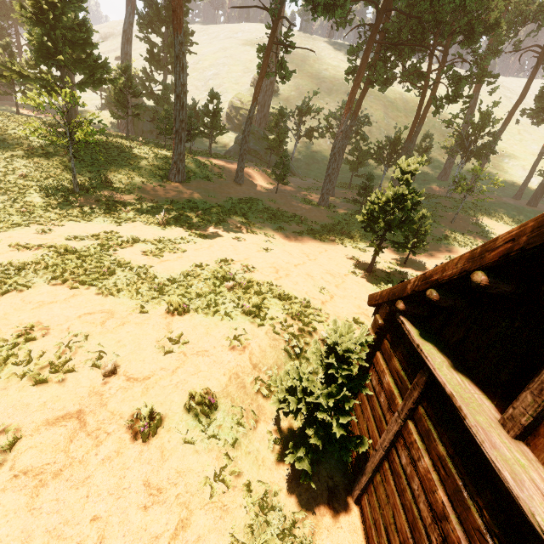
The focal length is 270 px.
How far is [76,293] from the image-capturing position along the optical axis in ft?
27.1

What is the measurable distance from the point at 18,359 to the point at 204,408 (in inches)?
170

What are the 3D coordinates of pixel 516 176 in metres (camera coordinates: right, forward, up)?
(40.71, 45.31, 15.93)

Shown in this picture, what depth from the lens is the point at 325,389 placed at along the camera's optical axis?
4797 millimetres

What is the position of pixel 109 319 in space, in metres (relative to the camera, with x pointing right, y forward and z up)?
(-4.50, 7.52, -1.30)

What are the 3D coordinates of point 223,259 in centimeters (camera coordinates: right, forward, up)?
(-213, 1188, 54)

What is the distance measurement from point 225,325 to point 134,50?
330 feet

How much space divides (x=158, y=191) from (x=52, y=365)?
49.3ft

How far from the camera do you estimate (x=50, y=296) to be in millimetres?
7996

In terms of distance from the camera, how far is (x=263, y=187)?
84.2 feet

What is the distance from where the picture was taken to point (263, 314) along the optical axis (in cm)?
866

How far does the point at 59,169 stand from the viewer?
58.1 ft

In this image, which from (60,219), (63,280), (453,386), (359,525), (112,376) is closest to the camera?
(453,386)

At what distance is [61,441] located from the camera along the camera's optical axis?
16.5 ft

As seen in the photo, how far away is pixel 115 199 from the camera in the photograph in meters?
16.6

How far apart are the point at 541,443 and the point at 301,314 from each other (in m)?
6.39

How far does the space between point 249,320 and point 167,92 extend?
110ft

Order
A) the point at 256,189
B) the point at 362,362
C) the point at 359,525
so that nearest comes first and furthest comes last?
the point at 362,362
the point at 359,525
the point at 256,189

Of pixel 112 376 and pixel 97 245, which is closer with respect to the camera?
pixel 112 376

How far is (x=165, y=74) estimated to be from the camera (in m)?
35.8

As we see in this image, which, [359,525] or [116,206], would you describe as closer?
[359,525]

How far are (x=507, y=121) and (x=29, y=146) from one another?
45.7 metres

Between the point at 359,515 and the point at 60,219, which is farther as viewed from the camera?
the point at 60,219
